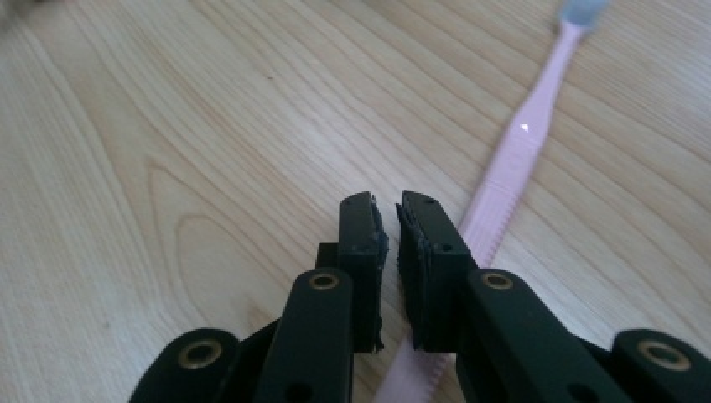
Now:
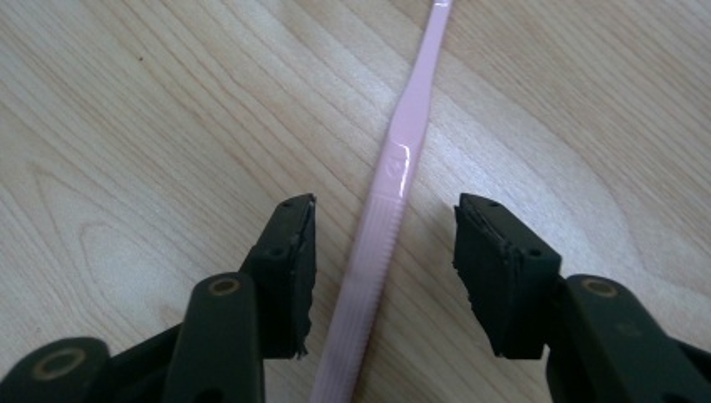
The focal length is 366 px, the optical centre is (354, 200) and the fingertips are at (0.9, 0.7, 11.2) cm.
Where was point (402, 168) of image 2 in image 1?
[520, 164]
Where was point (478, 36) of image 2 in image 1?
[592, 69]
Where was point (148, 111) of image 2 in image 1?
[269, 119]
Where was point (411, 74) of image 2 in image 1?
[529, 95]
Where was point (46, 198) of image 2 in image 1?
[153, 190]
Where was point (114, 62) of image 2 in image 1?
[245, 80]
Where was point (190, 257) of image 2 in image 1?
[290, 255]
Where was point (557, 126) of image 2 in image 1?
[690, 144]
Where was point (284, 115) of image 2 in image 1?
[403, 126]
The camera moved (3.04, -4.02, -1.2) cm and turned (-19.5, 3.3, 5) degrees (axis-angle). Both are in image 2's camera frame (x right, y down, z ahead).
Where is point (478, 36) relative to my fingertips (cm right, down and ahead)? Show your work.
Match in image 1: (592, 69)
Lens distortion: small
Without the rotation = (592, 69) rotated by (19.5, -3.3, -5) degrees = (591, -114)
Disparity in y = -114 - 36 = -150 px
Pixels from centre = -114 - 200 = -314 px
Depth = (focal length * move down - pixels from centre * move ahead) / disparity = (366 * (-4.02) - (-314) * (-1.2)) / (-150) = (-1471.32 - 376.8) / (-150) = -1848.12 / (-150) = 12.3 cm
Right of the camera = (x - centre x) * depth / focal length = (478 - 354) * 12.3 / 366 = 4.2 cm
Down from the camera = (y - centre y) * depth / focal length = (36 - 200) * 12.3 / 366 = -5.5 cm
From the fingertips = (right, down, depth) - fingertips = (4.2, -5.5, 12.3) - (0.9, 0.7, 11.2) = (3.3, -6.2, 1.1) cm
Between the fingers? no
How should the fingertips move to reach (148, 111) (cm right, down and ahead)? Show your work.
Match in image 1: (269, 119)
Lens distortion: small
Without the rotation = (269, 119) rotated by (19.5, -3.3, -5) degrees = (218, -21)
Disparity in y = -21 - 111 = -132 px
Pixels from centre = -21 - 200 = -221 px
Depth = (focal length * move down - pixels from centre * move ahead) / disparity = (366 * (-4.02) - (-221) * (-1.2)) / (-132) = (-1471.32 - 265.2) / (-132) = -1736.52 / (-132) = 13.2 cm
Right of the camera = (x - centre x) * depth / focal length = (148 - 354) * 13.2 / 366 = -7.4 cm
Down from the camera = (y - centre y) * depth / focal length = (111 - 200) * 13.2 / 366 = -3.2 cm
From the fingertips = (right, down, depth) - fingertips = (-7.4, -3.2, 13.2) - (0.9, 0.7, 11.2) = (-8.3, -3.9, 2.0) cm
Between the fingers? no
